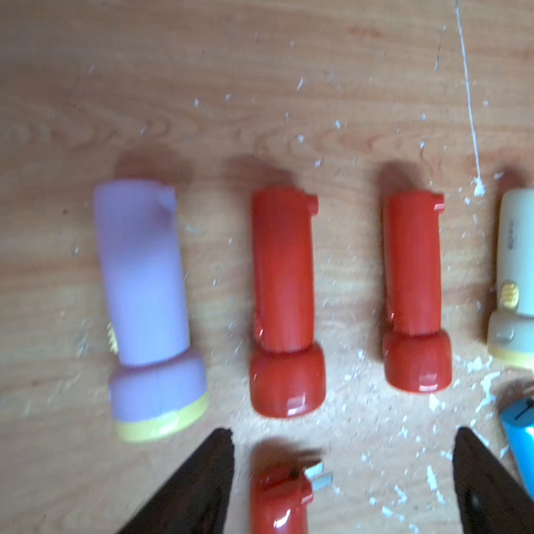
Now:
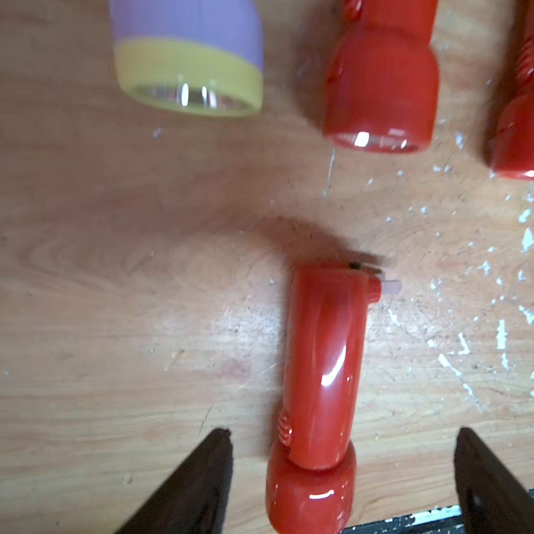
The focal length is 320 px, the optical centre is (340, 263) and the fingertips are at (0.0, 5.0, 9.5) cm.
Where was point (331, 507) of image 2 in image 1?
out of view
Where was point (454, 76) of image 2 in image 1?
[347, 317]
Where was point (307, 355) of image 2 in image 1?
out of view
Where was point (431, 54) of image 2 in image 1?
[316, 349]
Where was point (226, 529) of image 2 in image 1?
out of view
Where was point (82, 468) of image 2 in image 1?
out of view
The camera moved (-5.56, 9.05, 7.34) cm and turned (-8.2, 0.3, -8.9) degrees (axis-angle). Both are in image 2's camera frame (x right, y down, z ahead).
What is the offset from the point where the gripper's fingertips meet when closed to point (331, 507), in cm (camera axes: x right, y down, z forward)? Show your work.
In image 1: out of view, so can't triangulate
Estimated depth ≈ 15.2 cm
Right of the camera ≈ -0.4 cm
Down from the camera ≈ 10.9 cm
From the fingertips = (right, down, depth) - fingertips = (-0.4, 10.9, 15.2) - (0.0, 5.0, 9.5) = (-0.4, 5.9, 5.7) cm
Between the fingers? no
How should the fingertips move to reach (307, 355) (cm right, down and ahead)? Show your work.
In image 1: out of view, so can't triangulate
Estimated depth ≈ 13.7 cm
Right of the camera ≈ -1.4 cm
Down from the camera ≈ 3.7 cm
From the fingertips = (right, down, depth) - fingertips = (-1.4, 3.7, 13.7) - (0.0, 5.0, 9.5) = (-1.4, -1.3, 4.2) cm
Between the fingers? no
